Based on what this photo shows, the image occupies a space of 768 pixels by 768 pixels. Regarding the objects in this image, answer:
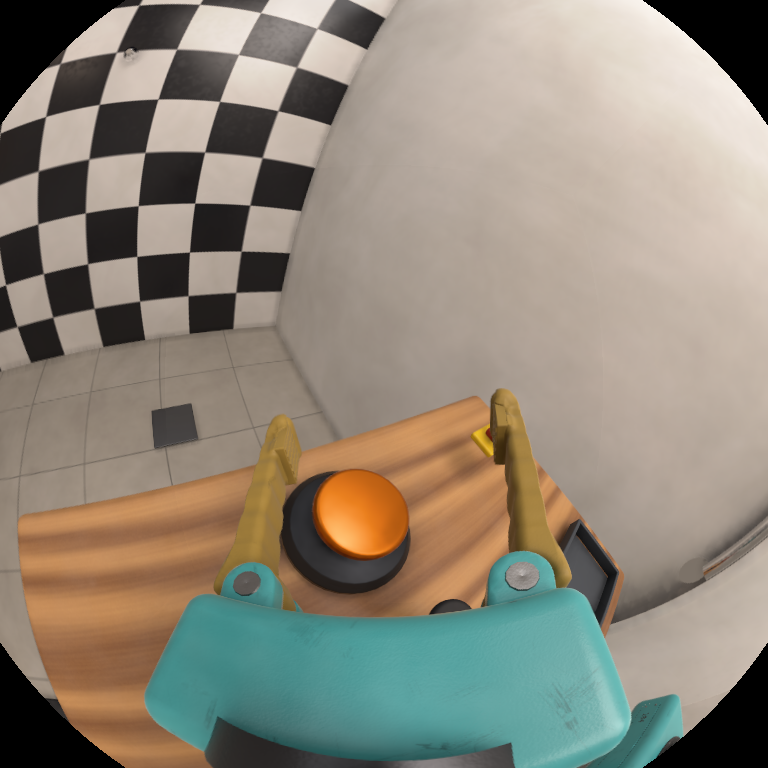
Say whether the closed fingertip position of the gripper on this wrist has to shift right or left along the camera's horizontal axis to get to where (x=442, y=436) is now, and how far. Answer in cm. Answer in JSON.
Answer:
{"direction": "right", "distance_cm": 6.7}

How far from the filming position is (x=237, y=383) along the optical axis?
1239mm

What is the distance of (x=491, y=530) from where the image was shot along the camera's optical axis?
9.96 inches

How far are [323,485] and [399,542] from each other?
0.065m

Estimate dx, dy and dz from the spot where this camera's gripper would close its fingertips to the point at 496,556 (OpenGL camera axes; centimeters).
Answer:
(10.9, -14.9, -5.5)

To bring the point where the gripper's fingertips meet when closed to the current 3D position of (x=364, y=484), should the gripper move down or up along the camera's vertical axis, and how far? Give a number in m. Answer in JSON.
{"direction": "down", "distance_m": 0.047}

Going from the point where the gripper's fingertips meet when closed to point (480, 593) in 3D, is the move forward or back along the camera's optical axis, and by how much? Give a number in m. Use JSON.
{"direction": "forward", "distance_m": 0.020}

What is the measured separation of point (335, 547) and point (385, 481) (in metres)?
0.065

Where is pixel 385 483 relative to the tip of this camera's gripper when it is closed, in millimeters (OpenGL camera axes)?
(-4, -48, -25)

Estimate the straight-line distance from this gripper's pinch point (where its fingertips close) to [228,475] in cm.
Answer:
14.8

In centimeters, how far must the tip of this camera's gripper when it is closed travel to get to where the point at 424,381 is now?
62.8

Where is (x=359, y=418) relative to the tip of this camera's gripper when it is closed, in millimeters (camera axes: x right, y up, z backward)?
(-100, -109, -907)

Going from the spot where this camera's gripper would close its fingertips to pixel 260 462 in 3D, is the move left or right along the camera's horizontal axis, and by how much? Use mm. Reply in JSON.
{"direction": "left", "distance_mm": 68}

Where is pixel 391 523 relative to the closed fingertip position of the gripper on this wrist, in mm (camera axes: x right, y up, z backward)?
(0, -70, -1)

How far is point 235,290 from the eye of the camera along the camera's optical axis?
1.348 metres

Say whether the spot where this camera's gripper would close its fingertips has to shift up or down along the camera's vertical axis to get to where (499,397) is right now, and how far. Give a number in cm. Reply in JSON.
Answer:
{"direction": "up", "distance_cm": 1.8}

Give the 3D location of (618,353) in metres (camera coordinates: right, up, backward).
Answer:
(0.439, 0.057, -0.390)

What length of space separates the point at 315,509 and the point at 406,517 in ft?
0.212

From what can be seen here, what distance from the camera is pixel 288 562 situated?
0.170m

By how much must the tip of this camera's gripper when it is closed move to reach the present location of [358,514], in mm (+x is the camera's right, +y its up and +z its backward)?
(-22, -62, 2)
